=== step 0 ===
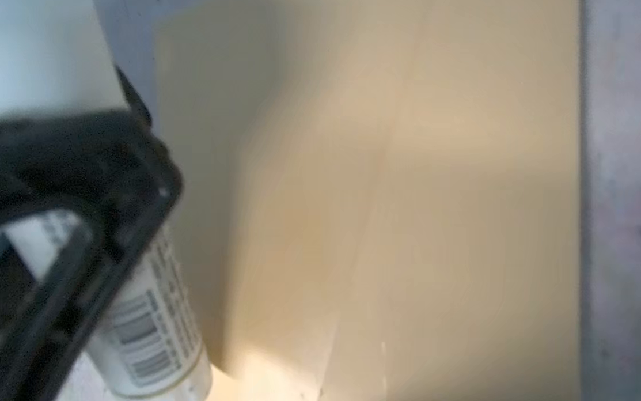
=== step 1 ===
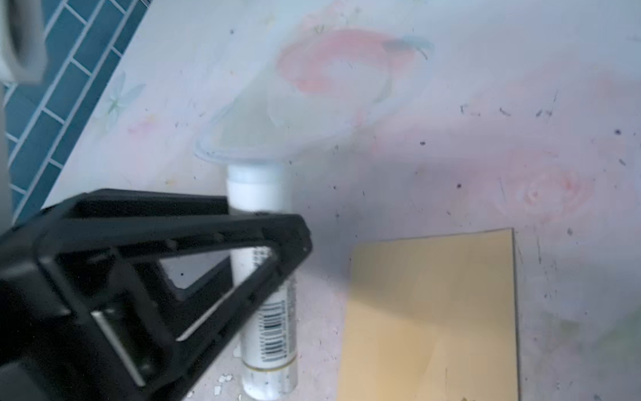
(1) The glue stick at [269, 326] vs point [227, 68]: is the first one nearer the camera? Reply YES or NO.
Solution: YES
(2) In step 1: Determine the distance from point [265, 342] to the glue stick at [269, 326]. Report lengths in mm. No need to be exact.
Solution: That's roughly 7 millimetres.
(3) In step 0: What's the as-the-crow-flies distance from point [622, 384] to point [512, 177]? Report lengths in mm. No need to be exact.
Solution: They're about 40 millimetres apart.
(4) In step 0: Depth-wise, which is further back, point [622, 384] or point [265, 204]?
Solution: I think point [265, 204].
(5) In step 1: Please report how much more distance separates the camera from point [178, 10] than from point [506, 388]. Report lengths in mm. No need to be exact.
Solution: 462 millimetres, approximately.
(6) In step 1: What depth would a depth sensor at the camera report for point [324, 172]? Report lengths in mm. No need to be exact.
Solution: It's roughly 346 millimetres from the lens.
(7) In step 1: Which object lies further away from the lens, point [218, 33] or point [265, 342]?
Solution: That's point [218, 33].
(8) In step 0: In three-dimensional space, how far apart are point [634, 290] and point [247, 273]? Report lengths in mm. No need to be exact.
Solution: That's roughly 86 millimetres.
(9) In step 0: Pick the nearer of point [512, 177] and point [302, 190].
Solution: Going with point [512, 177].
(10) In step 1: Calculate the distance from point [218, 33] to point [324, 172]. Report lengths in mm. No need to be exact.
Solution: Just about 313 millimetres.
